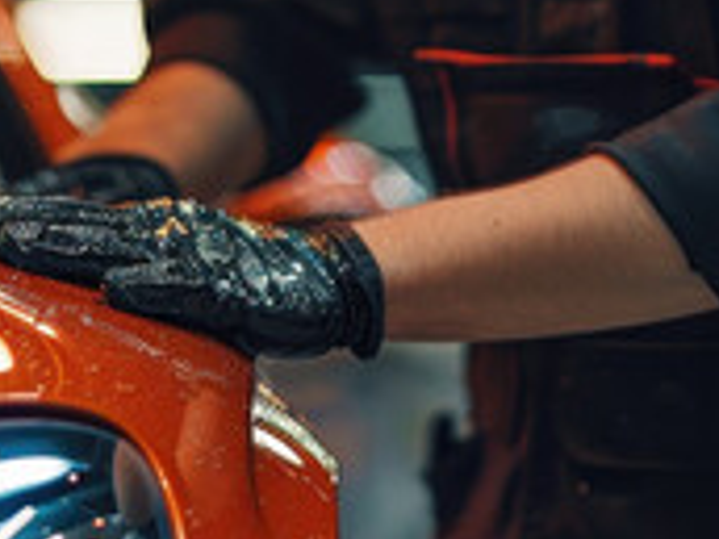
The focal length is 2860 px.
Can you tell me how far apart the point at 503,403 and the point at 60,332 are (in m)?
0.71

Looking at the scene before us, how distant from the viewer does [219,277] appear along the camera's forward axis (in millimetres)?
1272

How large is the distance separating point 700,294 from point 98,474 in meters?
0.47

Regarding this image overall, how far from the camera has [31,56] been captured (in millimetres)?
2689

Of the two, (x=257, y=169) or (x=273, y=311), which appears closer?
(x=273, y=311)

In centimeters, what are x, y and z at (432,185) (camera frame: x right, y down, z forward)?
(5, -6, 198)

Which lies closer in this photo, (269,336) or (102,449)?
(102,449)

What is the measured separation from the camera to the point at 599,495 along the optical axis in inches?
68.0

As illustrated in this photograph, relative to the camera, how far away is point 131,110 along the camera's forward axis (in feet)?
6.25

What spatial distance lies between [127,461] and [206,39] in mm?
893

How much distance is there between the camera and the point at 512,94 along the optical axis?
1.75 meters

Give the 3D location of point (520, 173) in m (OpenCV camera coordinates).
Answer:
(0.10, -0.06, 1.75)

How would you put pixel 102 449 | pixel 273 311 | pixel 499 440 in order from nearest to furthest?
pixel 102 449 → pixel 273 311 → pixel 499 440

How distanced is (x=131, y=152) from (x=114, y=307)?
0.61 metres

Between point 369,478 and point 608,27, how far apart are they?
6.78 meters

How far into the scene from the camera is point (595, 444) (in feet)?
5.61

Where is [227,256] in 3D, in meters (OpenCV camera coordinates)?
(-0.06, -0.01, 1.30)

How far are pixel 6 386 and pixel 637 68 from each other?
711 mm

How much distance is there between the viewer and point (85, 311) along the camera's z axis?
3.94ft

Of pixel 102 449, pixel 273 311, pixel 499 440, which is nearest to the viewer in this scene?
pixel 102 449

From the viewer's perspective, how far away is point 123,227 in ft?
4.21

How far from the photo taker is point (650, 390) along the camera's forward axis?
66.6 inches
